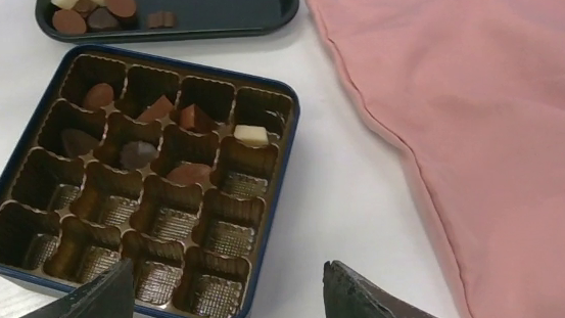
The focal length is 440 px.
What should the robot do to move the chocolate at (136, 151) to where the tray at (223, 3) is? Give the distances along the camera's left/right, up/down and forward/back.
0.07 meters to the right, then 0.16 meters up, then 0.09 meters forward
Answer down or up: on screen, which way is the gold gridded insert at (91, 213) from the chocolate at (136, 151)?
down
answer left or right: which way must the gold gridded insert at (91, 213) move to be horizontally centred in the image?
right
